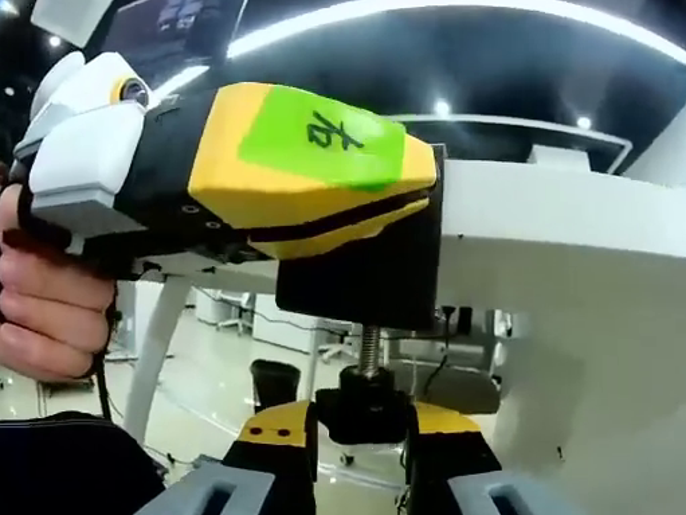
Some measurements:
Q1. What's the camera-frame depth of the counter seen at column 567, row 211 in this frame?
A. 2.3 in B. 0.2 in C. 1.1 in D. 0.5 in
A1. A

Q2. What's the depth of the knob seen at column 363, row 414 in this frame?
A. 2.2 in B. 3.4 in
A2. B

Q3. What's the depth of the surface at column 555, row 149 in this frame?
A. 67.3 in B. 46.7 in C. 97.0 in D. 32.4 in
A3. C

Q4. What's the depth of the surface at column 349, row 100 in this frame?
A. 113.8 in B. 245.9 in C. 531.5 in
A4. A

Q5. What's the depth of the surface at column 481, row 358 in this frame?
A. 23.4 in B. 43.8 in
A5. B

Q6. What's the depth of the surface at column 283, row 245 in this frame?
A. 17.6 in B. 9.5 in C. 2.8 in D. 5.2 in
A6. C

